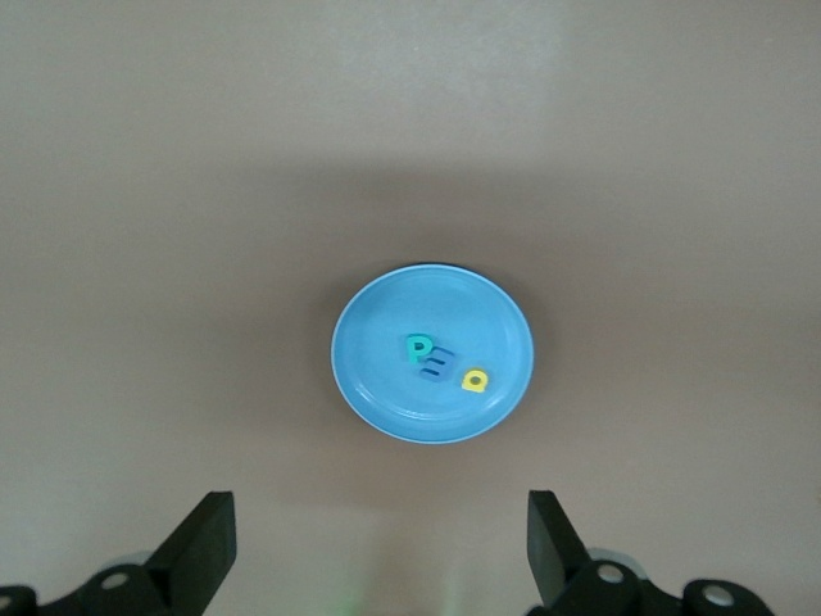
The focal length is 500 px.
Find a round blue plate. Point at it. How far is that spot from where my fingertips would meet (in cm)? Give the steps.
Where the fingertips would meet: pixel (383, 501), depth ≈ 16.4 cm
Round blue plate: pixel (431, 349), depth ≈ 50.3 cm
Forward = object depth - fingertip depth = 50.3 - 16.4 = 33.9 cm
Right of the fingertips ≈ 2.8 cm
Down from the fingertips ≈ -2.6 cm
Straight-line distance = √(forward² + right² + down²) = √(33.9² + 2.8² + (-2.6)²) = 34.1 cm
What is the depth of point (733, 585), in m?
0.10
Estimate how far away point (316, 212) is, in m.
0.46
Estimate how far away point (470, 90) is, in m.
0.42
